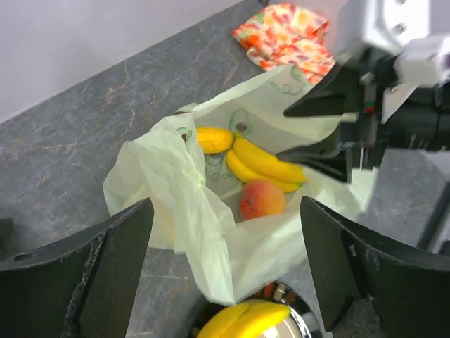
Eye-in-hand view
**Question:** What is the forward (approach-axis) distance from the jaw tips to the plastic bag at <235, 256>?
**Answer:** 2.9 cm

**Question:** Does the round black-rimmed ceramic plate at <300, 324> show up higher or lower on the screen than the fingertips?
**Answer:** lower

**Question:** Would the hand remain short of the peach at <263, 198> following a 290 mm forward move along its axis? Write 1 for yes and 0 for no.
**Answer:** 0

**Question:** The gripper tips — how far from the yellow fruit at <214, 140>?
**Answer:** 35.1 cm

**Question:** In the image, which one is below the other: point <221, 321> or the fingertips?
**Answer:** point <221, 321>

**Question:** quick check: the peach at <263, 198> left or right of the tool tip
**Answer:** right

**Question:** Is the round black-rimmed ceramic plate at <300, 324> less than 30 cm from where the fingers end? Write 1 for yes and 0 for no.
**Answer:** 0

